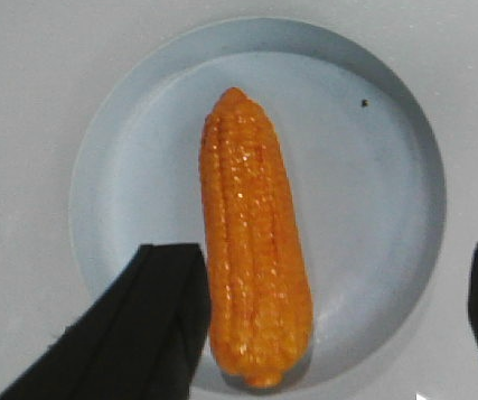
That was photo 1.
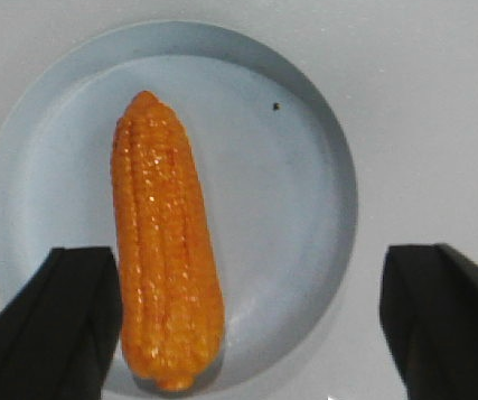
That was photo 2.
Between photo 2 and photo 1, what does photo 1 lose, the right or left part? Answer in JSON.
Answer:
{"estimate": "right"}
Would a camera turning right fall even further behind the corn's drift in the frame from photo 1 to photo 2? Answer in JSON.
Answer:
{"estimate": "yes"}
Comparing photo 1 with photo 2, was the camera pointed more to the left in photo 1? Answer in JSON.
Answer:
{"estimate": "yes"}
